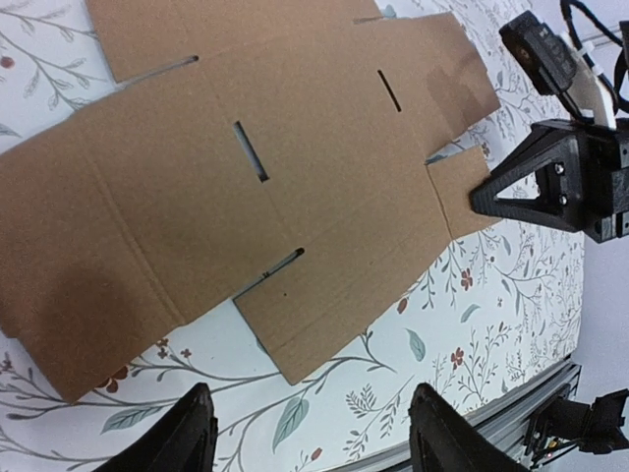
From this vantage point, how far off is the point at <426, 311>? The distance between the lens and the point at <426, 311> is 8.4in.
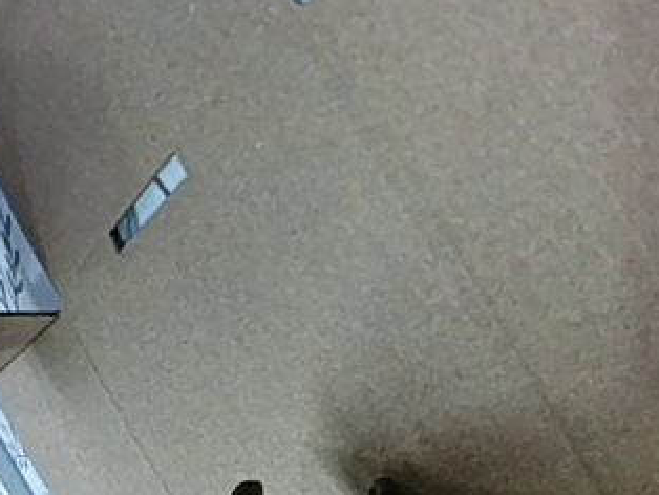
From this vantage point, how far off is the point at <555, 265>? The distance between the lens and the point at <555, 265> is 2.8in.
